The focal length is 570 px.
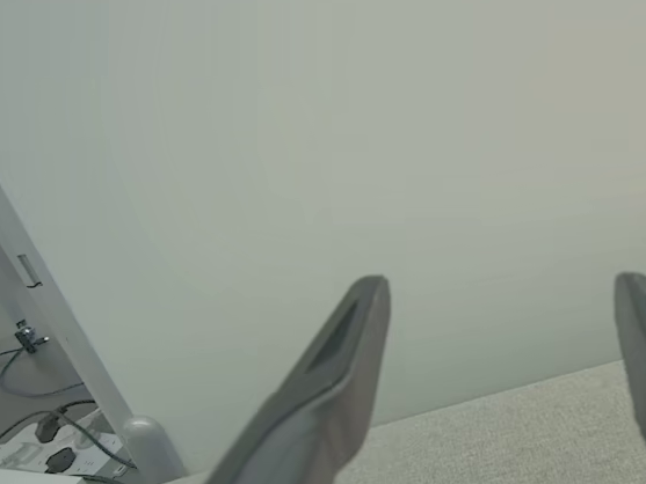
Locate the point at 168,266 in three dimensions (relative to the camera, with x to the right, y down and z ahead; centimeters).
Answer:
(-13.3, 2.3, 56.2)

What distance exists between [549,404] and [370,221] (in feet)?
0.806

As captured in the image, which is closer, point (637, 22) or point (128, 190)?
point (637, 22)

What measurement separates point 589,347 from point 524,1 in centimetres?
37.2

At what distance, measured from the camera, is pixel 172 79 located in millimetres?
489

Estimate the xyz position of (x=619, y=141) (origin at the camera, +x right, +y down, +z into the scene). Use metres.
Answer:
(0.273, -0.096, 0.483)

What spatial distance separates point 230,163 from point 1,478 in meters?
0.489

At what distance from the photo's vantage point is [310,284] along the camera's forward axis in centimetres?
56.5

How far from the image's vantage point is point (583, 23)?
443mm

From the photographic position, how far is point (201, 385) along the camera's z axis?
24.45 inches

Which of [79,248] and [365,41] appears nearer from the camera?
[365,41]

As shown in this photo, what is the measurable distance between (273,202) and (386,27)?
179 mm

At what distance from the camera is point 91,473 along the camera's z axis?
0.891m

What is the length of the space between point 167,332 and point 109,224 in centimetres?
11.8

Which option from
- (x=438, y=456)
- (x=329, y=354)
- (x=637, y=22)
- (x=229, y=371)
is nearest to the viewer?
(x=329, y=354)

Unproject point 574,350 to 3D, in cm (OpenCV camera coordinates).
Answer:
(27.5, 12.2, 58.3)

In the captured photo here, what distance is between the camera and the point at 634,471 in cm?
27.4

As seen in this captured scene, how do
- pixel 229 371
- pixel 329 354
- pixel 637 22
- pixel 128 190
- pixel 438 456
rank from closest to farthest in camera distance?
pixel 329 354 → pixel 438 456 → pixel 637 22 → pixel 128 190 → pixel 229 371

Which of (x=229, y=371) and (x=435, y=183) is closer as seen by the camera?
(x=435, y=183)

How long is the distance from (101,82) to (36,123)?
0.206ft

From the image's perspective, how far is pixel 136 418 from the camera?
64.1cm

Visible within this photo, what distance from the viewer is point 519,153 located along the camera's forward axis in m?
0.495

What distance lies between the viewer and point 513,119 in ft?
1.582
